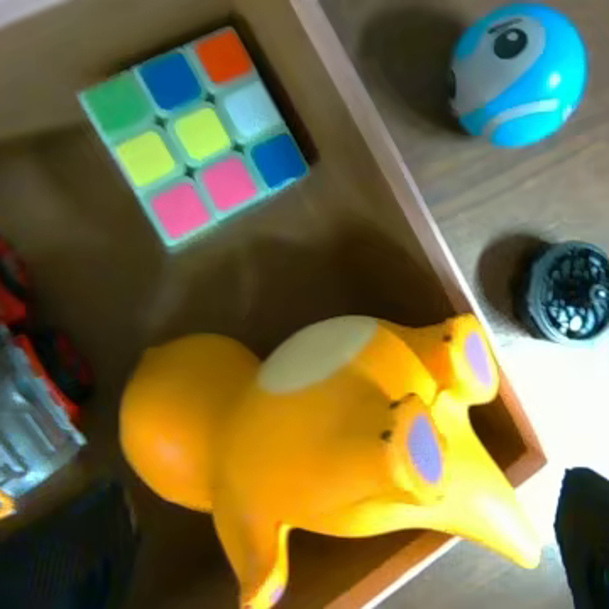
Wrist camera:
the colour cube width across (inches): 2.2
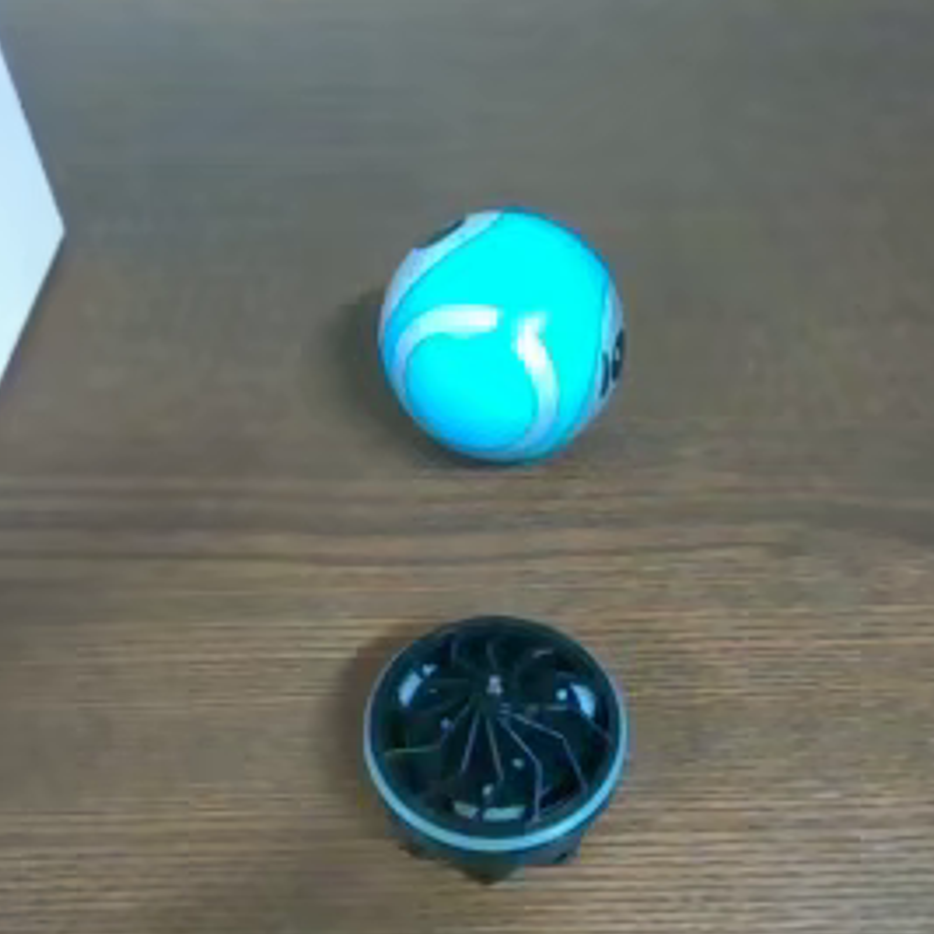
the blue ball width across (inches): 2.3
